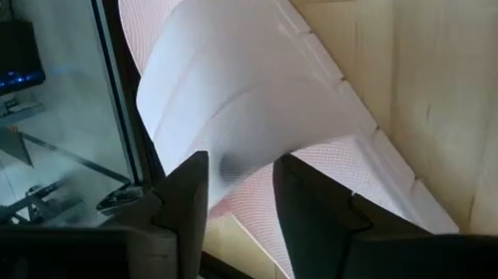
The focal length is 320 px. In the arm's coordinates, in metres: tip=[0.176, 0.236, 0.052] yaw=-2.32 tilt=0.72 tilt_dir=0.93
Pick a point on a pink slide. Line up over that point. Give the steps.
Pink slide: pixel (247, 97)
Spot straight below the gripper: (243, 164)
Error right in the picture ~ -0.006 m
Error up in the picture ~ 0.020 m
Picture right, in the arm's axes = (cos(yaw), sin(yaw)) = (cos(-2.32), sin(-2.32)) = (-0.681, -0.732)
Picture up, in the arm's axes = (-sin(yaw), cos(yaw)) = (0.732, -0.681)
Move = error right * picture right + error up * picture up = -0.006 * (-0.681, -0.732) + 0.020 * (0.732, -0.681) = (0.019, -0.009) m
Target = tip + move = (0.176, 0.236) + (0.019, -0.009) = (0.195, 0.227) m
Length of the move = sqrt(0.019**2 + (-0.009)**2) = 0.021 m
Lined up before the move (within 0.02 m)? 0.021 >= 0.02, so no
